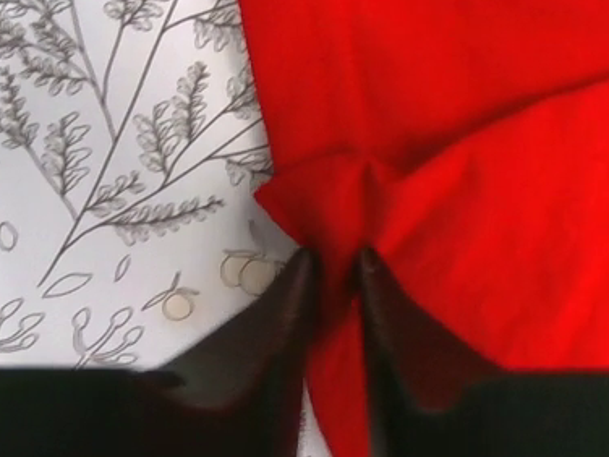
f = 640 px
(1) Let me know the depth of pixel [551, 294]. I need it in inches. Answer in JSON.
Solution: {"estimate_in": 6.0}
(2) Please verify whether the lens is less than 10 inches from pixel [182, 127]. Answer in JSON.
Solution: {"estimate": true}
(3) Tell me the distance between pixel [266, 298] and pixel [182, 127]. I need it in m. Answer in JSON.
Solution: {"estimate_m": 0.053}
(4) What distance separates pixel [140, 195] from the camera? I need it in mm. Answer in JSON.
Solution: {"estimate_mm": 147}
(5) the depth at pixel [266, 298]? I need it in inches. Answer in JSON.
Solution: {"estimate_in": 4.3}
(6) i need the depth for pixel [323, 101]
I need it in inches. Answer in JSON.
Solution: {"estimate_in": 5.5}
